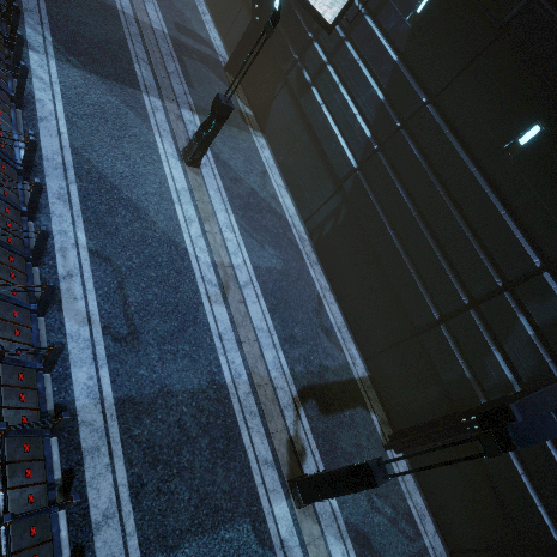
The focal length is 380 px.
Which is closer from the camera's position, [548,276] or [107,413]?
[107,413]

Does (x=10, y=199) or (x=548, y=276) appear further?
(x=548, y=276)

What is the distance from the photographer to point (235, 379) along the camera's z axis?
957 cm

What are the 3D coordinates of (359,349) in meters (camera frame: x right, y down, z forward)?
(2.85, 2.55, 13.63)

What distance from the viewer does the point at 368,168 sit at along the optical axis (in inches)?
534

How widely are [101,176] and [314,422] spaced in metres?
8.96

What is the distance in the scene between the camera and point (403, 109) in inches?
503

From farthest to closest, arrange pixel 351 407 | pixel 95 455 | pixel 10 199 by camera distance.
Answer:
pixel 351 407
pixel 10 199
pixel 95 455

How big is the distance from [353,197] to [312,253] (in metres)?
2.60

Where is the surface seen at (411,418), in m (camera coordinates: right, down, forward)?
(4.15, 4.44, 12.03)

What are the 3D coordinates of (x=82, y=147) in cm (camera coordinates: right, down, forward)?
(-548, -359, 1061)

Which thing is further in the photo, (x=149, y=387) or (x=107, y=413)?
(x=149, y=387)

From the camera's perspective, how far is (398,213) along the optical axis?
12.6 meters

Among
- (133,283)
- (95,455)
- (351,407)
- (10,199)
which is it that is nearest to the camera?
(95,455)

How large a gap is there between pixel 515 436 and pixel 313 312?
772 cm

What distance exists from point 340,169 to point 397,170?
2277 mm

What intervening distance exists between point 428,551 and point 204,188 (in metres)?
12.8

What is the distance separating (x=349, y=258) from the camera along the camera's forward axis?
14165mm

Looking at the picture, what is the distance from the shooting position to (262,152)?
17014 millimetres

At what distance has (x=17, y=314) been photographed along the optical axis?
6.71m

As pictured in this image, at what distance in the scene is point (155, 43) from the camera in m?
16.2

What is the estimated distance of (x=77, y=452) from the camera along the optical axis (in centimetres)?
652

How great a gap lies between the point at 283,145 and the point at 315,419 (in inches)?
460
